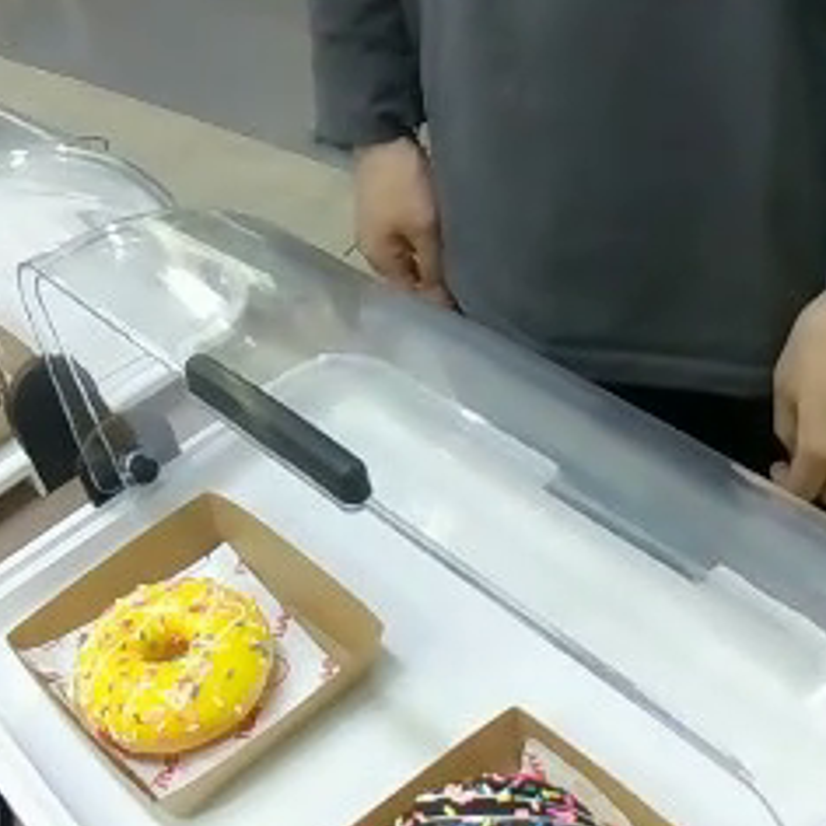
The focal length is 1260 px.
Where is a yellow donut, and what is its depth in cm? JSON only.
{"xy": [176, 663], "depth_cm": 55.3}
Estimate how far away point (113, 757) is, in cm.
55.3
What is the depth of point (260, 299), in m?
0.533
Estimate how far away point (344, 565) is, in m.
0.619
